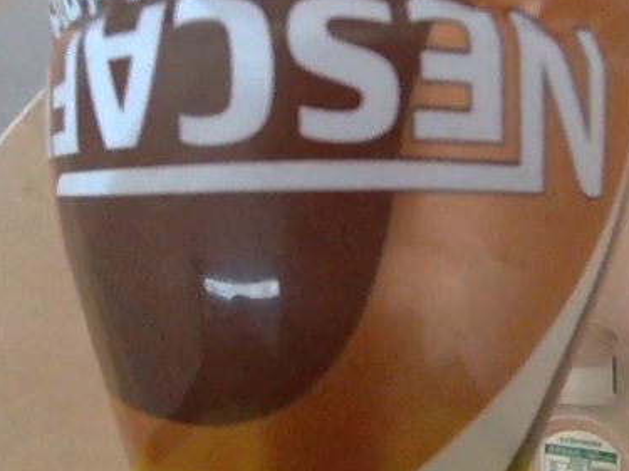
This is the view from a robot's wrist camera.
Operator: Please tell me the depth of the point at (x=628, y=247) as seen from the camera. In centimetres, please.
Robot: 25.3 cm
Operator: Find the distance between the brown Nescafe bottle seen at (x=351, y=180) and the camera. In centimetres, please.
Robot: 4.8 cm
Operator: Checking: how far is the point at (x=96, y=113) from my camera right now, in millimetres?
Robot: 55 mm
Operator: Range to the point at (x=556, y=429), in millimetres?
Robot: 291 mm
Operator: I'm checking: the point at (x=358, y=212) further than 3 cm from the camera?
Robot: yes
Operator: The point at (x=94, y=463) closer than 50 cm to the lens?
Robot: yes
